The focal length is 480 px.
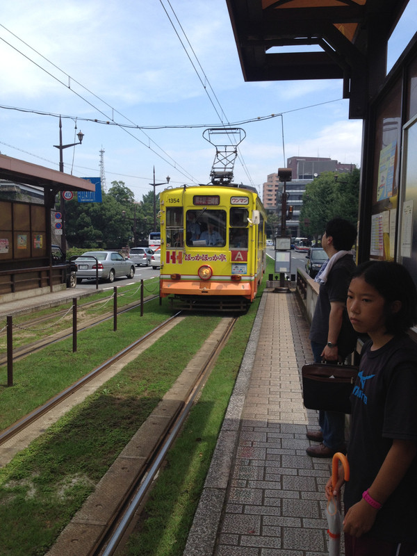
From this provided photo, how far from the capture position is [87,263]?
71.1 feet

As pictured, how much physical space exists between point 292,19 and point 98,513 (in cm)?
419

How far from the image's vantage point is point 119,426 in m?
4.95

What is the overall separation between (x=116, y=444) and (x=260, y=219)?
932 centimetres

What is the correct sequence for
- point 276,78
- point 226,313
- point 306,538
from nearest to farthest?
point 306,538 → point 276,78 → point 226,313

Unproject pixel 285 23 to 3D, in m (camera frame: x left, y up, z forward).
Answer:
(-0.66, 2.17, 4.12)

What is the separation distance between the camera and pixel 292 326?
10.9m

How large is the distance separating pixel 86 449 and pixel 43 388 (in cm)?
198

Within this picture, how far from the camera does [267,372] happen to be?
6.96 meters

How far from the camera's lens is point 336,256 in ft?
12.3

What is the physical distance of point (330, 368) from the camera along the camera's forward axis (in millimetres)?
3154

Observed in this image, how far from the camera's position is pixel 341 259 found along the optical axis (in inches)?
148

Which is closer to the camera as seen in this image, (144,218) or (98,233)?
(98,233)

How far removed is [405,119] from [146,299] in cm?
1298

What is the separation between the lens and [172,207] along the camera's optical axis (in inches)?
479

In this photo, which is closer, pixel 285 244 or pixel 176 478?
pixel 176 478

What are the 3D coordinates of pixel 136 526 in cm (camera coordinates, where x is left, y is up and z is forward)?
(48, -166, 322)

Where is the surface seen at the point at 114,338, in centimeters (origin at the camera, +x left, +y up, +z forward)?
(178, -115, 912)

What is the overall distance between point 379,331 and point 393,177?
5.95ft

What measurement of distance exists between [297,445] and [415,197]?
8.52 ft

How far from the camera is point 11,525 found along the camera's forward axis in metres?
3.19

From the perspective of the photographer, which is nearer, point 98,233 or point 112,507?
point 112,507

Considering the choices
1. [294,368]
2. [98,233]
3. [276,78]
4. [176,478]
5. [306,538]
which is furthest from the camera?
[98,233]
